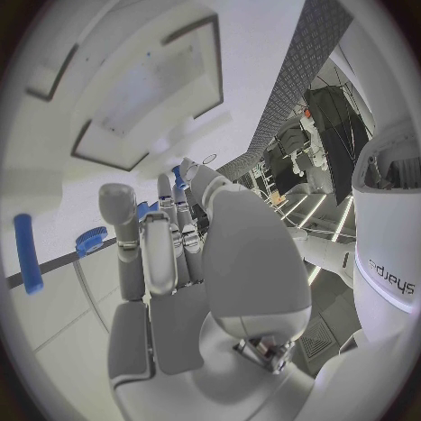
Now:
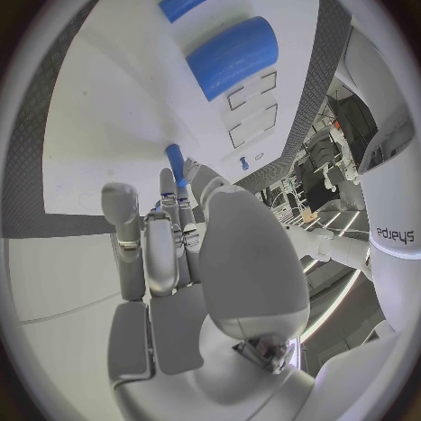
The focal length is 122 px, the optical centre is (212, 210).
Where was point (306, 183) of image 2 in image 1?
[274, 168]
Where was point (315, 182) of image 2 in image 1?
[284, 167]
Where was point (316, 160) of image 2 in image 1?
[286, 146]
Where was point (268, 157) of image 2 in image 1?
[227, 156]
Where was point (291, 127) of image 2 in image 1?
[263, 115]
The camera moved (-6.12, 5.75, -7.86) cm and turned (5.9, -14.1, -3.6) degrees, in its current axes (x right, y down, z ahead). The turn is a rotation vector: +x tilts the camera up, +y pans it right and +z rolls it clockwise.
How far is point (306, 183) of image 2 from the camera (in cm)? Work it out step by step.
Match in image 1: (274, 168)
Lens distortion: too large to triangulate
Depth ≈ 208.5 cm
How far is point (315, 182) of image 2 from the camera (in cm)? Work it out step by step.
Match in image 1: (284, 167)
Lens distortion: too large to triangulate
Depth ≈ 202.0 cm
